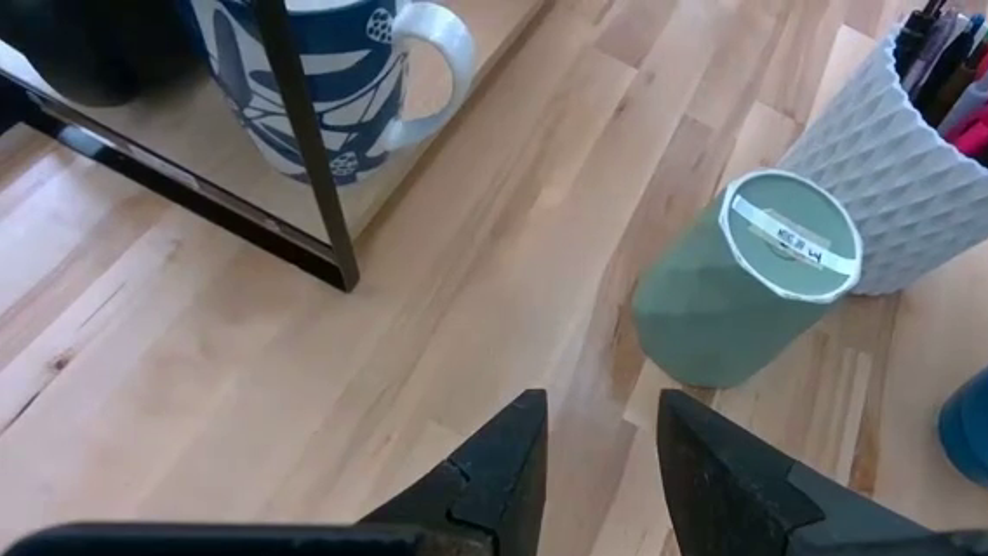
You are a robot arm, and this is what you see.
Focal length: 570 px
- Suppose the frame were flipped horizontally; would the green mug seen at (x=757, y=270) then be leftward of the blue-and-white patterned mug seen at (x=352, y=33)?
- Yes.
- Which would a vertical shutter slit moving right-to-left across the frame expose last, the green mug seen at (x=757, y=270) or the blue-and-white patterned mug seen at (x=352, y=33)?
- The blue-and-white patterned mug.
